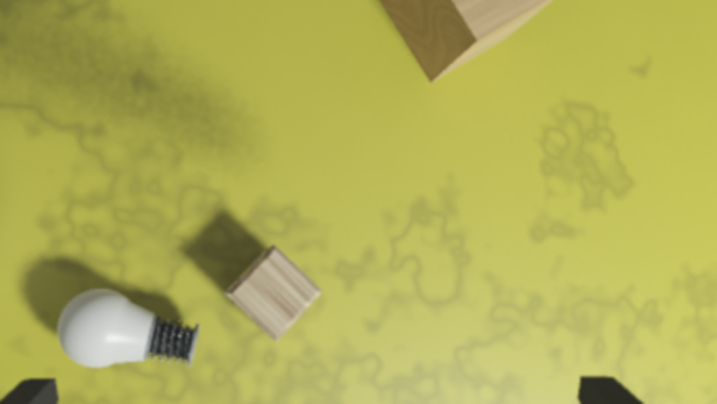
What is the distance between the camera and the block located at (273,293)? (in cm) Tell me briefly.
16.6 centimeters or so.

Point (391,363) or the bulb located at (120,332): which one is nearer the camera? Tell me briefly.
The bulb located at (120,332).

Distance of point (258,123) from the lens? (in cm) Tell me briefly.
About 19.3 centimeters from the camera.

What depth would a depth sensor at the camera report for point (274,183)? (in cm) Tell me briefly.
Looks like 19.2 centimeters.

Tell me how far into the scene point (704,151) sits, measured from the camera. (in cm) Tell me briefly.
Looks like 24.1 centimeters.

